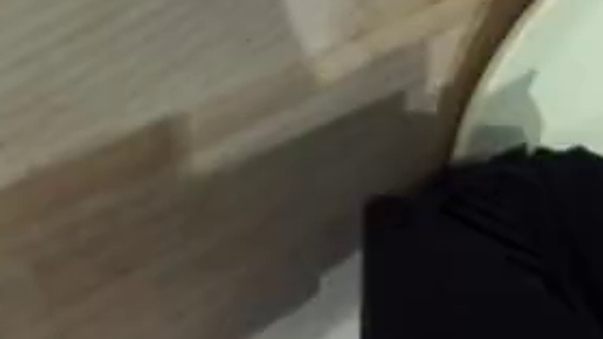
the spot at pixel (409, 26) rearward offset from the spot at pixel (104, 225):
1.2 inches
depth to the spot at pixel (59, 59):
4.3 inches
the spot at pixel (593, 70) camera distance:
7.8 inches
depth of the spot at pixel (277, 160):
6.0 inches
direct distance the spot at pixel (593, 70)–the spot at pixel (277, 160):
3.8 inches
the spot at pixel (156, 59) depth:
4.8 inches
estimated 3D distance, the spot at pixel (156, 59) to the spot at pixel (409, 26):
2.4 inches
the spot at pixel (575, 55) camera distance:
7.6 inches
